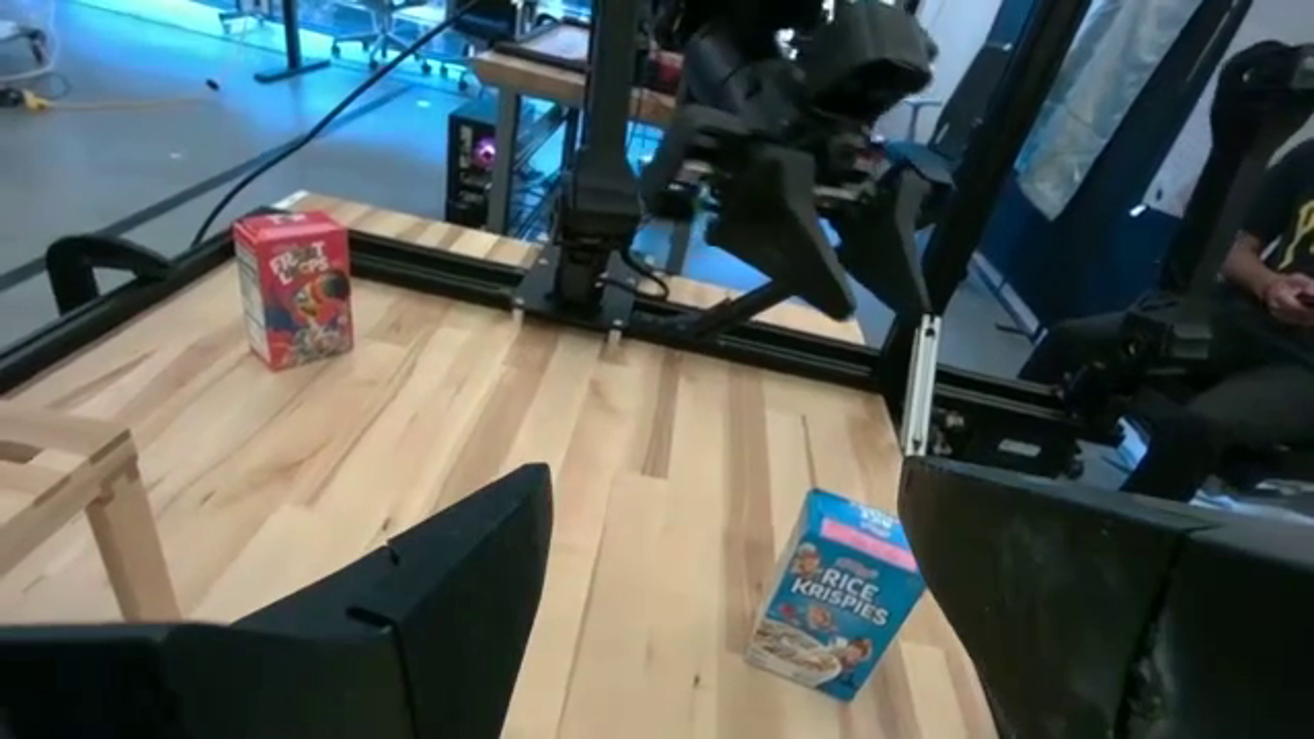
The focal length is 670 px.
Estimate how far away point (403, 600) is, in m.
0.062
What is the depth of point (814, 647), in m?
0.421
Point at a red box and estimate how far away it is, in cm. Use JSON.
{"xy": [294, 265], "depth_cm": 54.1}
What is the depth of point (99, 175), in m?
2.721
